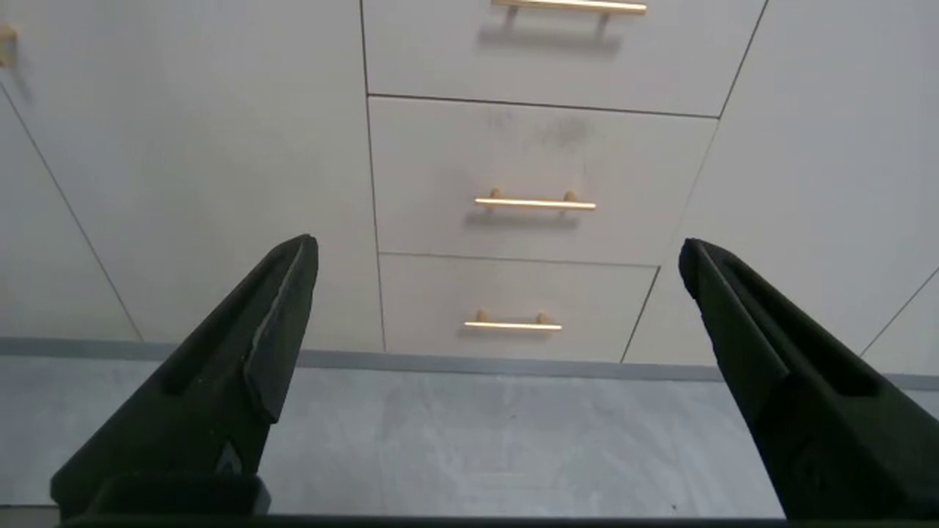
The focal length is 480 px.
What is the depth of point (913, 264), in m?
0.73
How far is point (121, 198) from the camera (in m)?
0.64
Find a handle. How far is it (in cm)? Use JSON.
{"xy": [543, 324], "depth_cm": 79.9}
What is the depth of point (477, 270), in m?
0.72
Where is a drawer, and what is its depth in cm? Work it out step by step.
Pixel: (589, 295)
Opposite edges: (384, 303), (637, 315)
Apparent span = sqrt((637 - 384)**2 + (315 - 303)**2) = 253 px
True span ~ 41.3 cm
Distance = focal length * true span / apparent span = 480 * 41.3 / 253 = 78.4 cm
